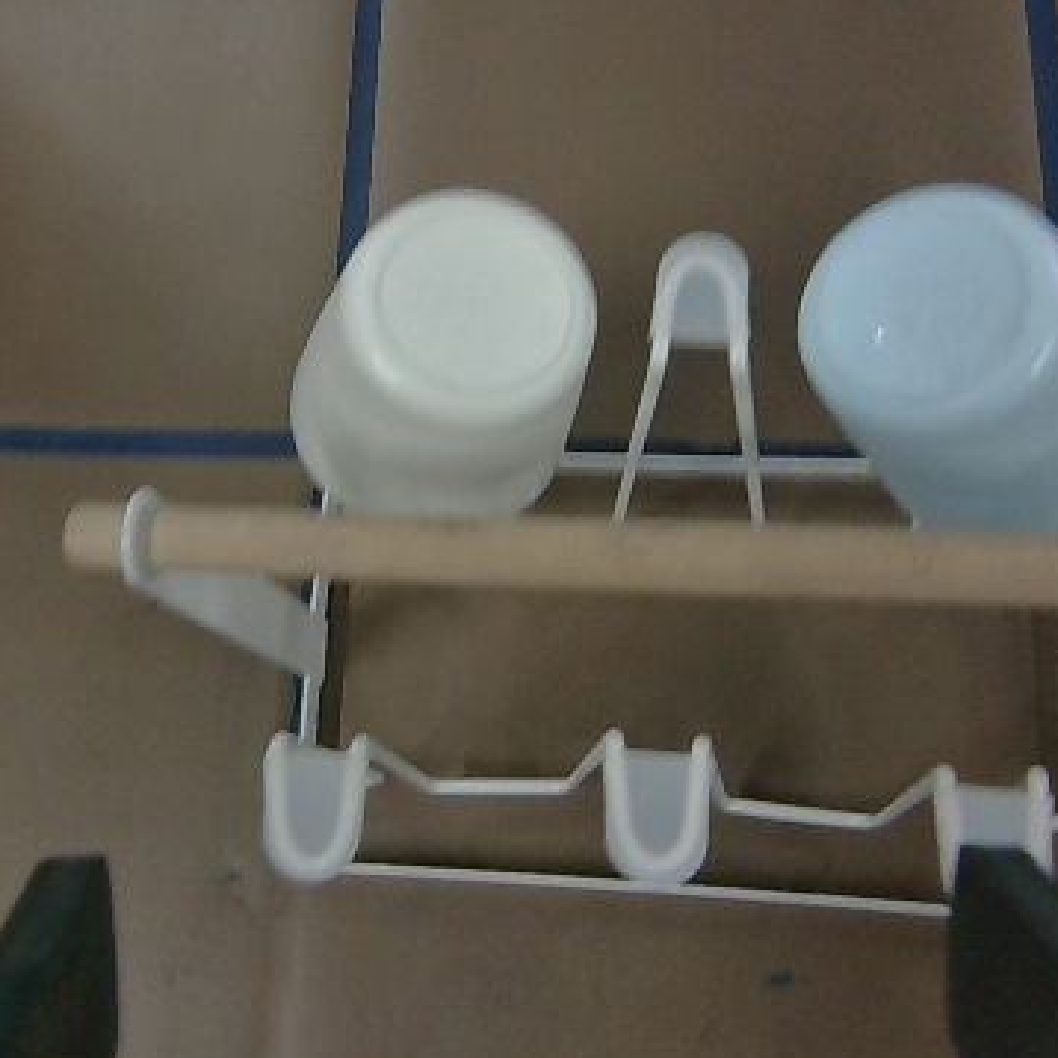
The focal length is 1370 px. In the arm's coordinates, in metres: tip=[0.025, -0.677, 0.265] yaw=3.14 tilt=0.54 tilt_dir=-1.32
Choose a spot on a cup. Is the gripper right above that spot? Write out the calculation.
Cup: at (1012, 391)
Spot straight below the gripper: (616, 944)
Error right in the image ≈ 0.095 m
Error up in the image ≈ 0.098 m
Image right, in the arm's axes = (cos(yaw), sin(yaw)) = (cos(3.14), sin(3.14)) = (-1.000, 0.002)
Image up, in the arm's axes = (-sin(yaw), cos(yaw)) = (-0.002, -1.000)
Move = error right × image right + error up × image up = 0.095 × (-1.000, 0.002) + 0.098 × (-0.002, -1.000) = (-0.095, -0.098) m
New position = tip + move = (0.025, -0.677) + (-0.095, -0.098) = (-0.070, -0.775) m
Distance to move = √((-0.095)² + (-0.098)²) = 0.136 m
Lined up (within 0.02 m)? 0.136 ≥ 0.02, so no
